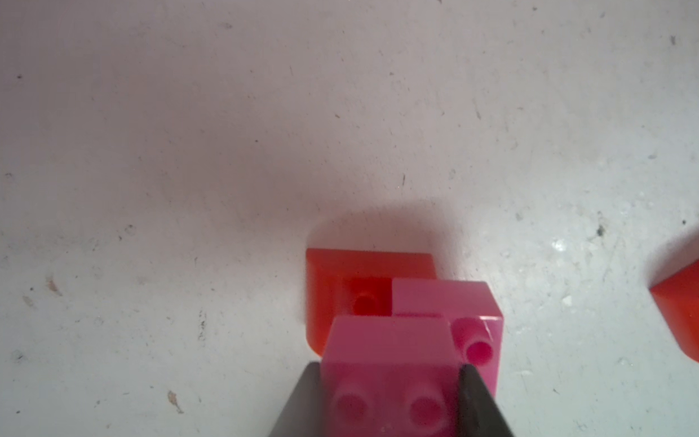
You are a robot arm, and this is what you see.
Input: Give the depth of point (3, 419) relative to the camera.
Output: ~18.1 centimetres
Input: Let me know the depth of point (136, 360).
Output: ~16.7 centimetres
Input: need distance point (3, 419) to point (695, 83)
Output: ~29.4 centimetres
